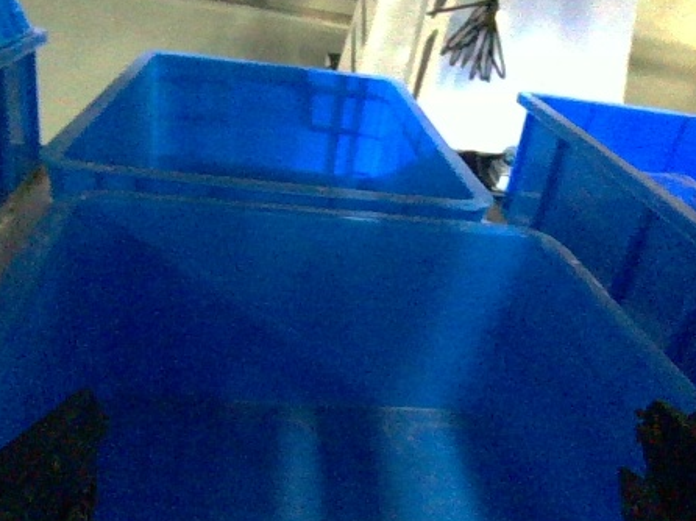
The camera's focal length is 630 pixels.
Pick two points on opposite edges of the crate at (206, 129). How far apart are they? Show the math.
Actual size ≈ 32.0 cm
Edges: (74, 122), (443, 142)
Size in pixels = √((443 - 74)² + (142 - 122)²) = 370 px
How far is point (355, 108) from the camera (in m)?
0.82
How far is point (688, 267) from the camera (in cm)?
48.9
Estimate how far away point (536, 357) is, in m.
0.41
